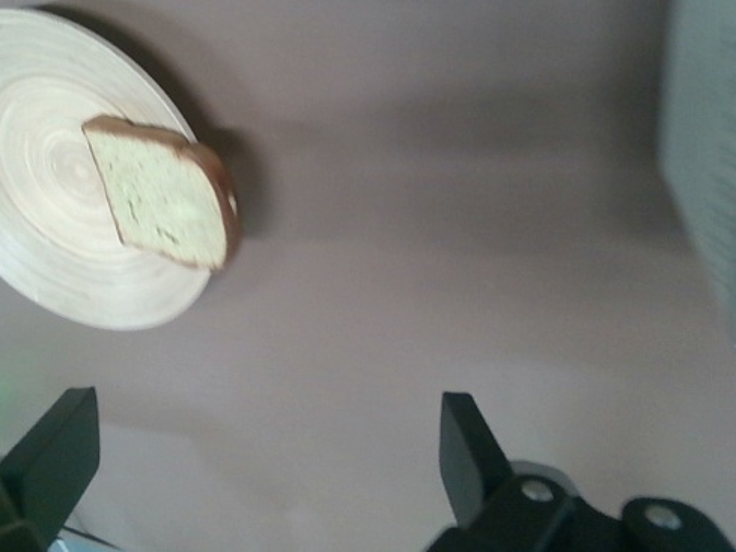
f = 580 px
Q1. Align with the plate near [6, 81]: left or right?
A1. That's left.

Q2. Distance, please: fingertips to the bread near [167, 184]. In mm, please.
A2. Distance is 305 millimeters.

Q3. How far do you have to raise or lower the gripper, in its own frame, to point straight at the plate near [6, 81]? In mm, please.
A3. Shift 115 millimeters up.

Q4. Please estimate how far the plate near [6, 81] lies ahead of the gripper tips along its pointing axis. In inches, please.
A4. The plate near [6, 81] is 13.3 inches ahead.

